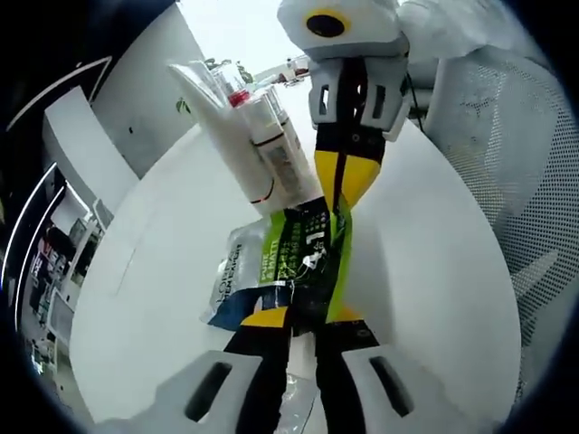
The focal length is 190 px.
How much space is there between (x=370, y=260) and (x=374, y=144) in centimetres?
8.7

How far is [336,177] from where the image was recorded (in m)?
0.139

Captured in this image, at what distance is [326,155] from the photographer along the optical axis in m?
0.138

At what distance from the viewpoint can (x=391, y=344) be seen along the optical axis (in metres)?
0.094

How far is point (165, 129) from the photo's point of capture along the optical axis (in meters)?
2.339

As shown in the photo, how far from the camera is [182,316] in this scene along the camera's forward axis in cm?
16.3

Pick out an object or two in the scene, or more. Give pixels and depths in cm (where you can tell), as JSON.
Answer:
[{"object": "round white table", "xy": [434, 271], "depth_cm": 11.1}, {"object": "green-and-black sachet", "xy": [303, 253]}, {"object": "blue-and-clear packet", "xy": [231, 289]}]

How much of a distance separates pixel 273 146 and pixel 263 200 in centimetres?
5.4

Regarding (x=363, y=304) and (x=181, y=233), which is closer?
(x=363, y=304)

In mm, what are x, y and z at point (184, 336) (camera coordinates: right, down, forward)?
(-112, 123, 146)

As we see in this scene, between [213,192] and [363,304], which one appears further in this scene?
[213,192]

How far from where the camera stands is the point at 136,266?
0.867 feet

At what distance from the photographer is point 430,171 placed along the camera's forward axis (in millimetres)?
171

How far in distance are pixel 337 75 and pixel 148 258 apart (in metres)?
0.366

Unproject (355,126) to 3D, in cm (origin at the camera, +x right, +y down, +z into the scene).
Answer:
(4.4, -6.4, 12.0)

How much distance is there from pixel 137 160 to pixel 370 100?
11.045ft

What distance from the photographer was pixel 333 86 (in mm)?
113

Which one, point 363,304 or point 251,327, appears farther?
point 363,304
